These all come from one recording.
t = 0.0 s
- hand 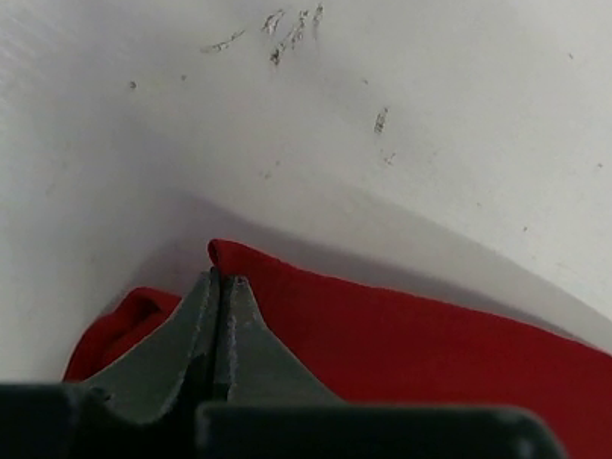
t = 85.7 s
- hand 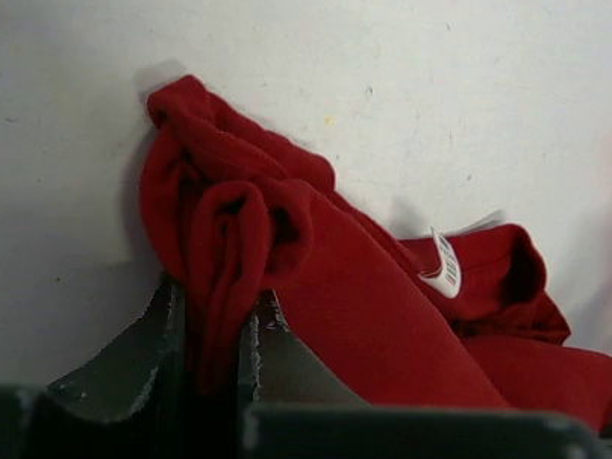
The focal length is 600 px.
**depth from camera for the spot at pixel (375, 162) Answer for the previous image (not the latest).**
22.4 cm.

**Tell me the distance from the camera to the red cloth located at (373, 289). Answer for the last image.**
18.0 cm.

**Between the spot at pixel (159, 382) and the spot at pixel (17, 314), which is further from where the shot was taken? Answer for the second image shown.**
The spot at pixel (17, 314).

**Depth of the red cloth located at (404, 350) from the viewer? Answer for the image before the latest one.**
24.0 cm.

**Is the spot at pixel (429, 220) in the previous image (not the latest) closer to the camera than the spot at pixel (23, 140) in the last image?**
No.

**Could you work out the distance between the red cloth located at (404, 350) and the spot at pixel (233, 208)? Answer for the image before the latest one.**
9.1 cm.

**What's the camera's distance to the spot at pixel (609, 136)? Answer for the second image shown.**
38.0 cm.

